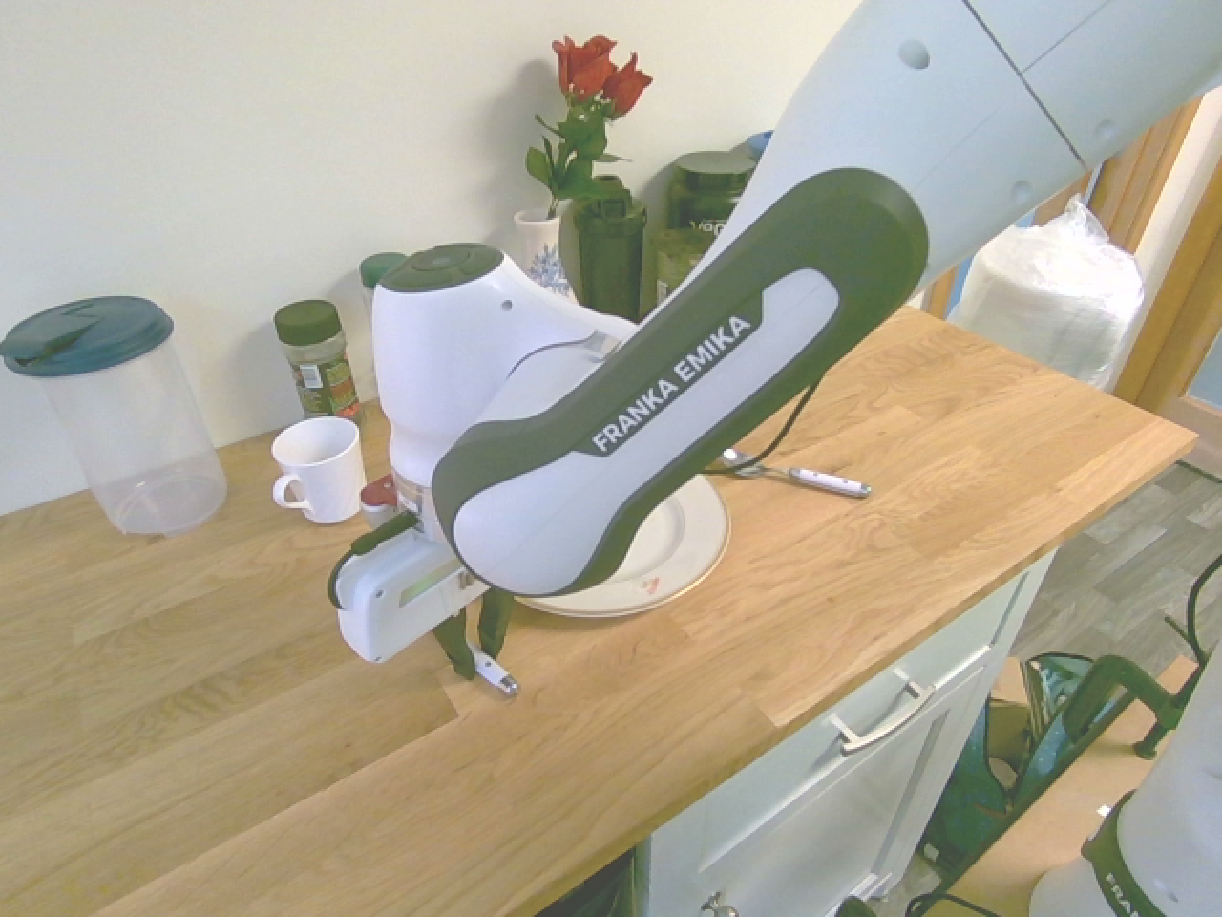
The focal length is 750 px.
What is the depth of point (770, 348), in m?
0.283
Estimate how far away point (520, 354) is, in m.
0.415
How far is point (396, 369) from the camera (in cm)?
41.1
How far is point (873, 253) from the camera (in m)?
0.262
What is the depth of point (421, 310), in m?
0.391
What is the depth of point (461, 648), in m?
0.576
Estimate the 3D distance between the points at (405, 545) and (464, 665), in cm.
15.1
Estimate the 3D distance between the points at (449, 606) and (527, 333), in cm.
22.1
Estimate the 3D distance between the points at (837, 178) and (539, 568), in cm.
20.2
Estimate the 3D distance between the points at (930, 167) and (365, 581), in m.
0.374
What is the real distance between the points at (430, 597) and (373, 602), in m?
0.048
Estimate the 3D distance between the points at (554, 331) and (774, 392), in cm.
15.4
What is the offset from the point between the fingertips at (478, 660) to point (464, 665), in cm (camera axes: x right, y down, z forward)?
-0.5, -0.4, -3.3
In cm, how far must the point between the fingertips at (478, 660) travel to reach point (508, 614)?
5.4
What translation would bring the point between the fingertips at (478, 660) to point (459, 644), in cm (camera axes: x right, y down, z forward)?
-0.5, -2.6, -5.2
